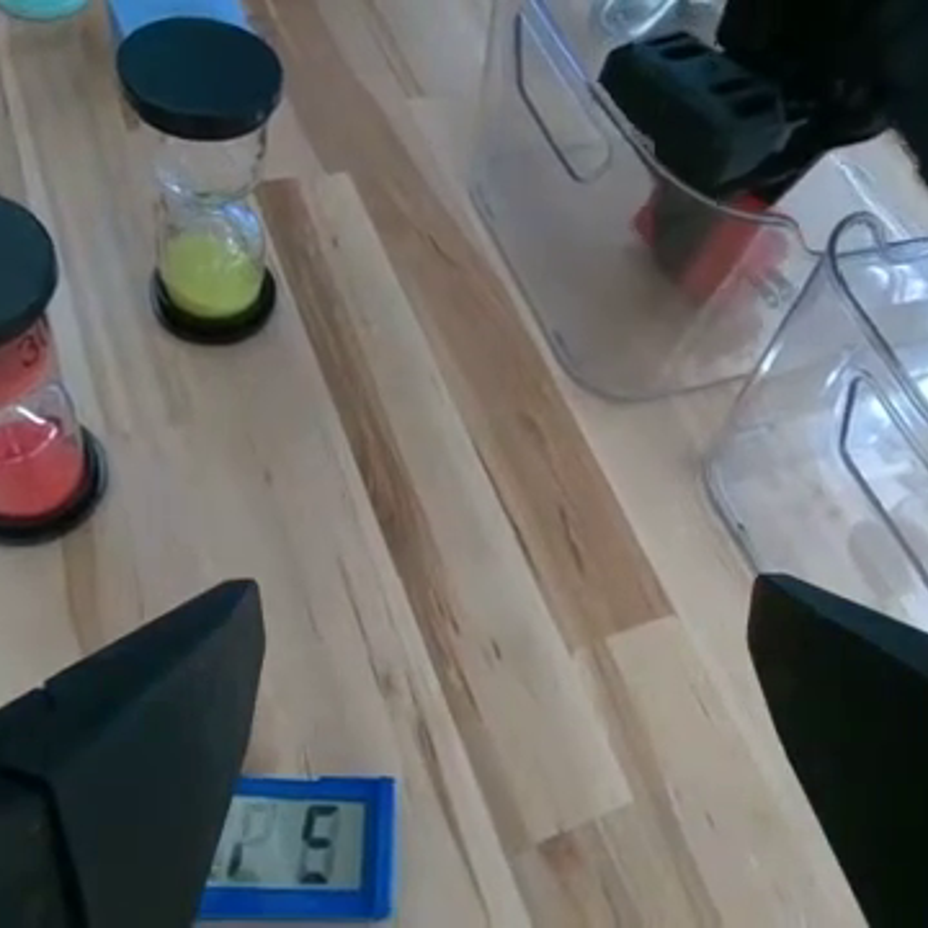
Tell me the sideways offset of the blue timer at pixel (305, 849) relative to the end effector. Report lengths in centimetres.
Looks like 4.7 cm left.
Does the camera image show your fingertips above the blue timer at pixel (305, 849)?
Yes.
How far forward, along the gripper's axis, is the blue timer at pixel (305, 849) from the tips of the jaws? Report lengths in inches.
Looks like 2.8 in.
